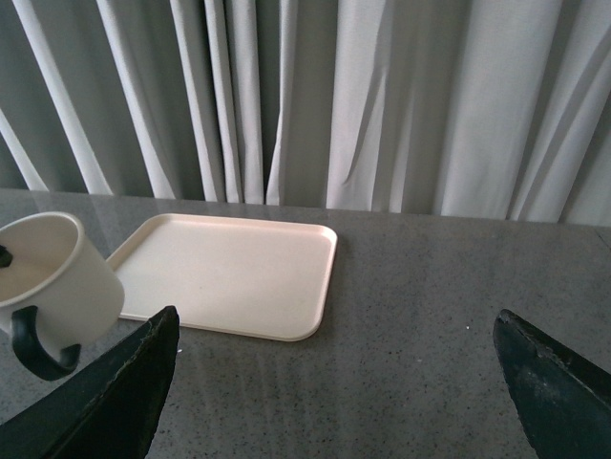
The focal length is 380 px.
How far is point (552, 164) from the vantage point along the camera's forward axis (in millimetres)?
531

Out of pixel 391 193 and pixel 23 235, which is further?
pixel 391 193

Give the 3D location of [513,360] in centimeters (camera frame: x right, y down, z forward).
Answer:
(5.0, 3.1, 9.1)

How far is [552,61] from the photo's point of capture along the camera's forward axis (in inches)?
18.07

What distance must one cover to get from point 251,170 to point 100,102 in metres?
0.28

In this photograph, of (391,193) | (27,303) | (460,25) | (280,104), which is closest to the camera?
(27,303)

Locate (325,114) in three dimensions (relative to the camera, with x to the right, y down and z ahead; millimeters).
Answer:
(30, -185, 587)

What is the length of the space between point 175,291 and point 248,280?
0.09 m

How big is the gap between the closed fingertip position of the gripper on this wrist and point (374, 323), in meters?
0.34

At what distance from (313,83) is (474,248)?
0.34 m

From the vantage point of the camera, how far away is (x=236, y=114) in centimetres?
59.1

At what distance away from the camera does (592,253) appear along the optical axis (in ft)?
1.74

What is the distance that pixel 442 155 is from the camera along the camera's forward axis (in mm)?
588

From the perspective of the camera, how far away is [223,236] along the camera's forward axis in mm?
588

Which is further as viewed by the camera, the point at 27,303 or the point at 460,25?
the point at 460,25

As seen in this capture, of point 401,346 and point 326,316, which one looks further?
point 326,316

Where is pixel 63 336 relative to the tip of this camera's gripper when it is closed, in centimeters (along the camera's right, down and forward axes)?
(-18.5, 5.2, 17.5)

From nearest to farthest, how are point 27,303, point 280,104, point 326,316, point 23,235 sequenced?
point 27,303, point 23,235, point 326,316, point 280,104

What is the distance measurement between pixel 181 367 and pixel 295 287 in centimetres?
16.5

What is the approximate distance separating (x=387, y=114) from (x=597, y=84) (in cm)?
24.9

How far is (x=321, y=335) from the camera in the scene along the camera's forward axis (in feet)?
1.35

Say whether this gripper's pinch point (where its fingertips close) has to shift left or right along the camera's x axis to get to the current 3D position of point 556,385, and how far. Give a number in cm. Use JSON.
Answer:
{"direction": "right", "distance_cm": 4.4}

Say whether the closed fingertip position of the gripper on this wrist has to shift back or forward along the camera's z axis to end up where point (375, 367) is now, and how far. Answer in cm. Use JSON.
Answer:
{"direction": "forward", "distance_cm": 27.4}

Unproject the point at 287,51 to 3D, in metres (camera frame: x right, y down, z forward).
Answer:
(-0.024, -0.245, 0.507)

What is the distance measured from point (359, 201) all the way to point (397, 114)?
155mm

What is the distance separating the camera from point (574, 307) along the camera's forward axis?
17.32 inches

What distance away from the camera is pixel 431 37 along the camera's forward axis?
1.589ft
